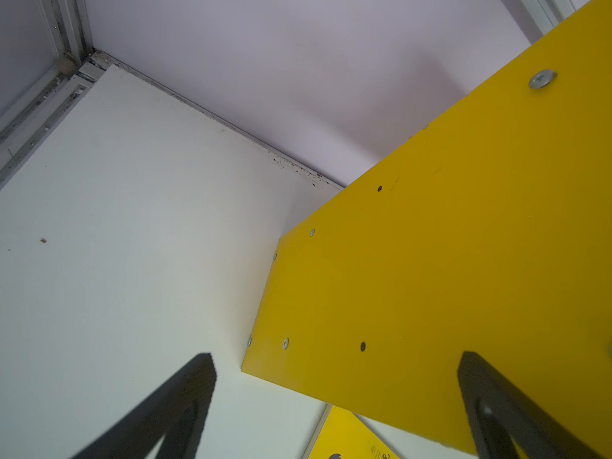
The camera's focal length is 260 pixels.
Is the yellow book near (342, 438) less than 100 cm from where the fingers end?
Yep

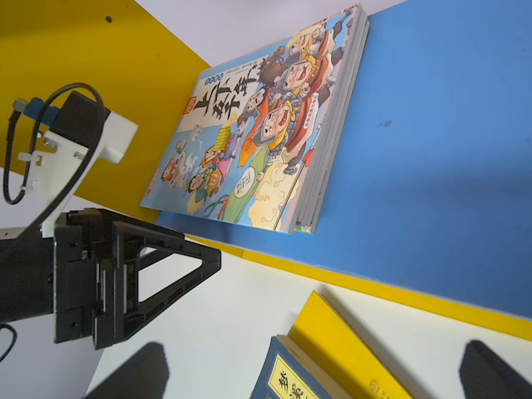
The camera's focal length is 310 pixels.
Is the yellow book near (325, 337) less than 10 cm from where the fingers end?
Nope

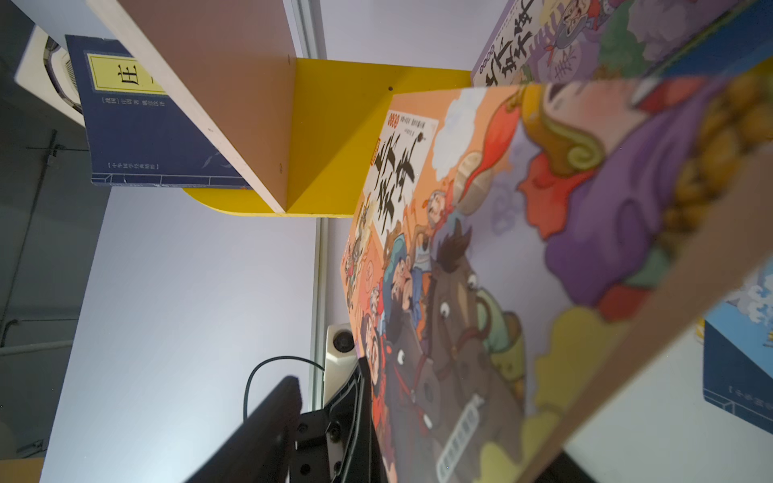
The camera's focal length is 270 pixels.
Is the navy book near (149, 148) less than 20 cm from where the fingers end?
Nope

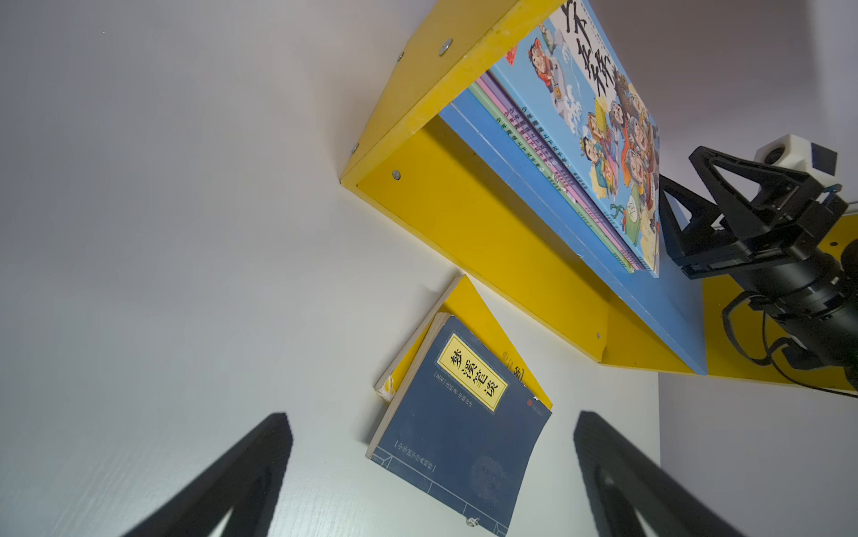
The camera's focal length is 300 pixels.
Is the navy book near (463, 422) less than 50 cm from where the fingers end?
Yep

